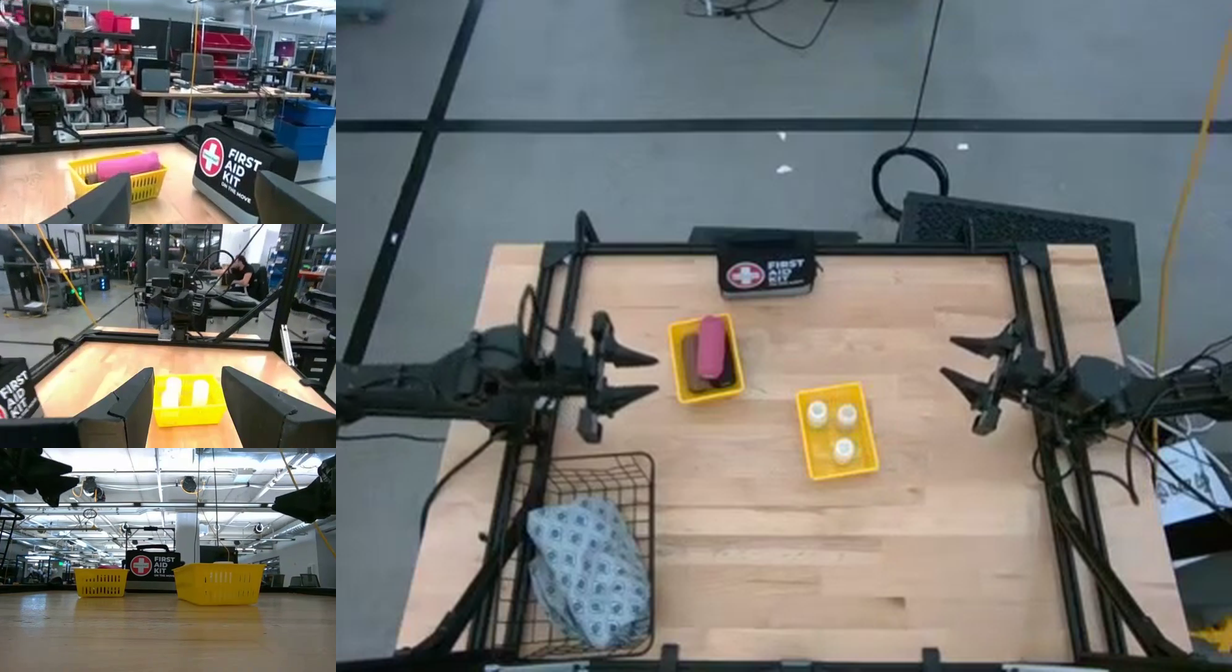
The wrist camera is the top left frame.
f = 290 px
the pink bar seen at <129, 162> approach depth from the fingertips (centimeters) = 34.5
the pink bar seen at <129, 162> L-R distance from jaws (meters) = left: 0.073
